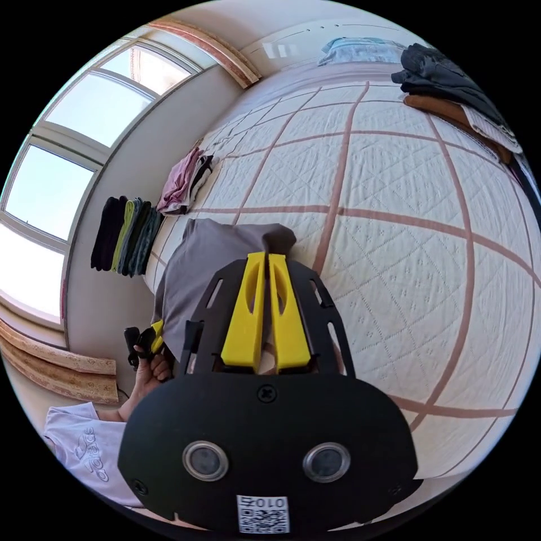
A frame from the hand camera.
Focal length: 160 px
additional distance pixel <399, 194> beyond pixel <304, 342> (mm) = 69
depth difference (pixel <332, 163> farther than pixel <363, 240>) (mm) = 47
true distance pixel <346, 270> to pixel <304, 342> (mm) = 111
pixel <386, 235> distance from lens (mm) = 137
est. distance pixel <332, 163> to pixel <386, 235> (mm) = 144
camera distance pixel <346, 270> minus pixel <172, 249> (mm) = -257
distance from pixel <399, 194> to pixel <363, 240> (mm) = 82
